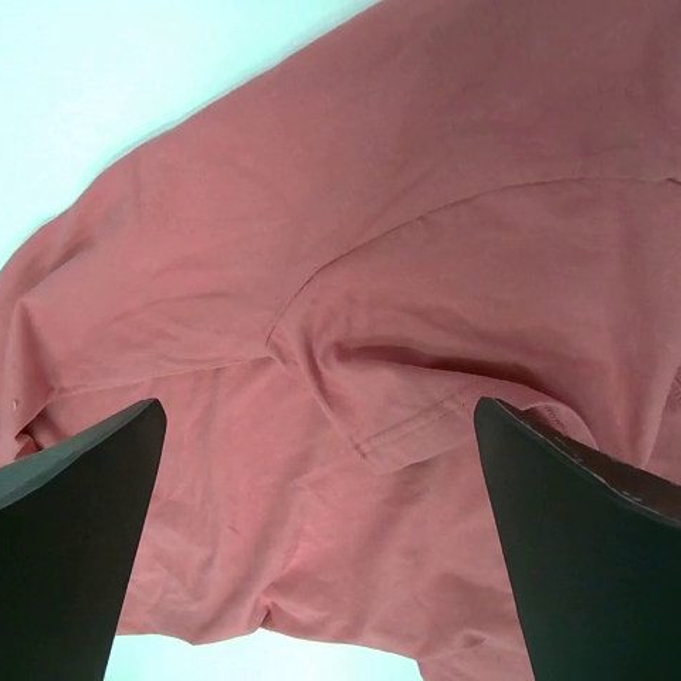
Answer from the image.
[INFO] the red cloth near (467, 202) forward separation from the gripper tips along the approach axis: 0.113 meters
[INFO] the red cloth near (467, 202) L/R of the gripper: right
